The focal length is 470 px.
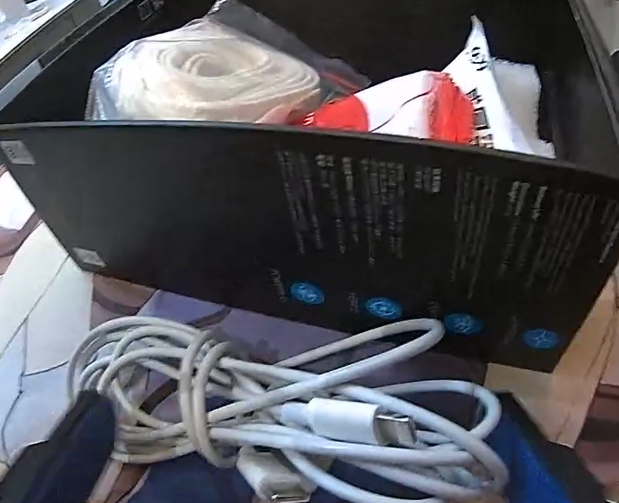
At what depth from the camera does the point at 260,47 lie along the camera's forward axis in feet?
0.540

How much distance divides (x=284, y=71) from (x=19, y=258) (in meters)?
0.144

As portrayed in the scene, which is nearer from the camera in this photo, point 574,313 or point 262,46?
point 574,313

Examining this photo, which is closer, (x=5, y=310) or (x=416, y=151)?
(x=416, y=151)

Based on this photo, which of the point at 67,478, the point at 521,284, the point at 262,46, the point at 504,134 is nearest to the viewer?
the point at 67,478

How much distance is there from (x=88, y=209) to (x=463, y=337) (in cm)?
11.6

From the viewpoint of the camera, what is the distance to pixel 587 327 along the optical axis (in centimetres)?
12.9

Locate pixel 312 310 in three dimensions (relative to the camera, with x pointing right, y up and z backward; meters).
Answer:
(0.001, -0.017, -0.136)

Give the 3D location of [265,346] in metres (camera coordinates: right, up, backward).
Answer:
(-0.013, -0.029, -0.143)

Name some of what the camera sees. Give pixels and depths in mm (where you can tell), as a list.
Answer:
- black box [352,231]: 103 mm
- white cable [275,415]

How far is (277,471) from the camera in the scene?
94 millimetres

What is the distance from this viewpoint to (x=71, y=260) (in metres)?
0.170

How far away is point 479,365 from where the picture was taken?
0.421 ft

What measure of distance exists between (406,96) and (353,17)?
7.9cm

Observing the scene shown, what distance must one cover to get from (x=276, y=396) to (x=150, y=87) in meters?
0.090

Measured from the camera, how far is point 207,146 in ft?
0.315

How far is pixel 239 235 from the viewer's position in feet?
0.389

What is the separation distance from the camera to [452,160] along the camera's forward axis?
79 mm
